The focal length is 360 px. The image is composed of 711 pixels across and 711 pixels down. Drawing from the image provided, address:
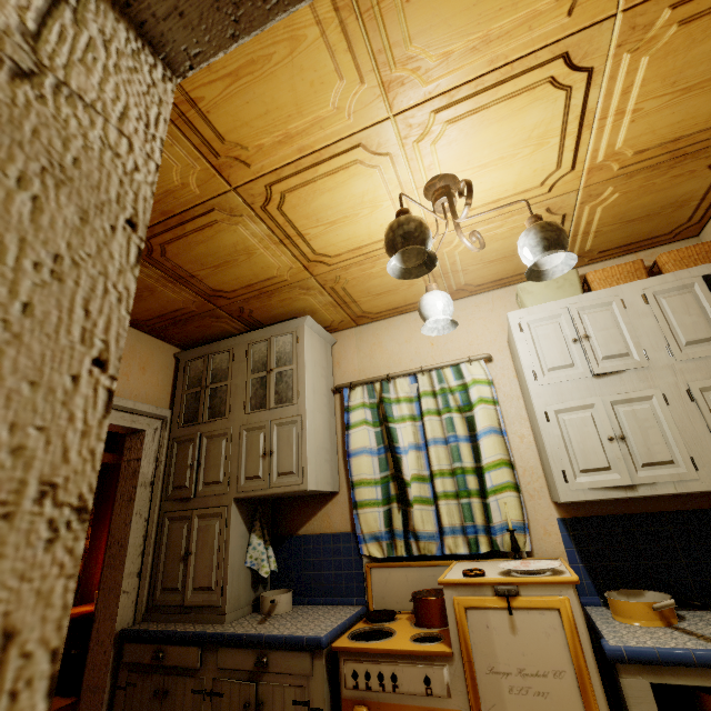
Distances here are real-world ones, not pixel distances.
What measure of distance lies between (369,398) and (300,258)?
48.2 inches

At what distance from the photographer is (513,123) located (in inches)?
62.7

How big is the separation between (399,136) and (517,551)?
2271 millimetres

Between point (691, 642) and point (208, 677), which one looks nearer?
point (691, 642)

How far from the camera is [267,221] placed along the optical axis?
6.57ft

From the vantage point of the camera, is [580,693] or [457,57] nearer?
[457,57]

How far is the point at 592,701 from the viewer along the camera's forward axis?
4.62ft

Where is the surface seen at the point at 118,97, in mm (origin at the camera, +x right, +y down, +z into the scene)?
(-331, -361, 497)

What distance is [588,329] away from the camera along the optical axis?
2.02 m

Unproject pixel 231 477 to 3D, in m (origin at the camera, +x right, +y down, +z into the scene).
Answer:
(-0.90, 0.89, 2.59)

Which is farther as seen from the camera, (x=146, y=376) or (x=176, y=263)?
(x=146, y=376)

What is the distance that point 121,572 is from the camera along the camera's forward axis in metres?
2.46

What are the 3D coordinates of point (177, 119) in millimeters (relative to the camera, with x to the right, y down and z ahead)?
(-733, -970, 1461)

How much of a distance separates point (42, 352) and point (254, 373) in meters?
2.55

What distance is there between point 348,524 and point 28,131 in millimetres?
2741

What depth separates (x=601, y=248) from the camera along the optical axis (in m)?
2.46

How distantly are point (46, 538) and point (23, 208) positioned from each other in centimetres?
32

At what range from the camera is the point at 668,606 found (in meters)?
1.53

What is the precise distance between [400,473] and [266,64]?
2337 millimetres

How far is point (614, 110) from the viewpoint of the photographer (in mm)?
1571

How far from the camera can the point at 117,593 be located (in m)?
2.41

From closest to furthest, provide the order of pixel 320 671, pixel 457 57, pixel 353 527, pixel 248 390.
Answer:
pixel 457 57, pixel 320 671, pixel 353 527, pixel 248 390

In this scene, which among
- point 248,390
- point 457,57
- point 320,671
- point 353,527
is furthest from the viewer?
point 248,390
